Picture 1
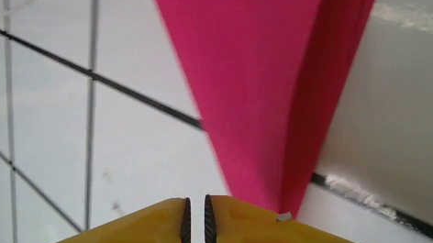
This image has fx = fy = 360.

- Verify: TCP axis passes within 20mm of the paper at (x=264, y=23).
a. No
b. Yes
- a. No
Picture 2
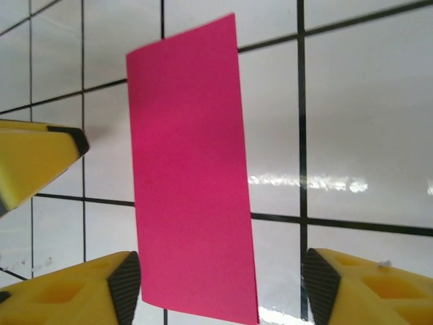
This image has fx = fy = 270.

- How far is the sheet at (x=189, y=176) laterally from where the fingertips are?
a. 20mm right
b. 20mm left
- b. 20mm left
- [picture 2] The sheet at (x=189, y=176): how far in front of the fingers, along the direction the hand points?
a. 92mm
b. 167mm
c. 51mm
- a. 92mm
